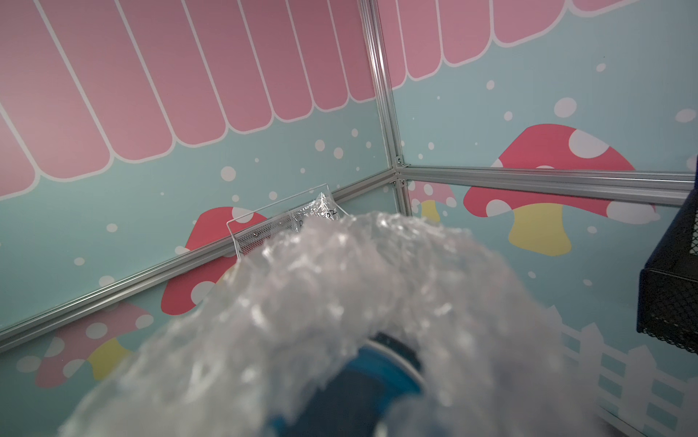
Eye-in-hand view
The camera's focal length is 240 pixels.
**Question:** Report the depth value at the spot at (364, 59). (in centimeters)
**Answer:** approx. 65.3 cm

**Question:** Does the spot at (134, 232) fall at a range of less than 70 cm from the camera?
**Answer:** yes

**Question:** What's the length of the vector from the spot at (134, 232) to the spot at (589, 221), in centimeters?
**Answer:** approx. 82.9 cm

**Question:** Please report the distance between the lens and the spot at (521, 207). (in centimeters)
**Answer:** approx. 48.5 cm

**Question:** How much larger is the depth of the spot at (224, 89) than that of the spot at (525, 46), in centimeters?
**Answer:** approx. 13.0 cm

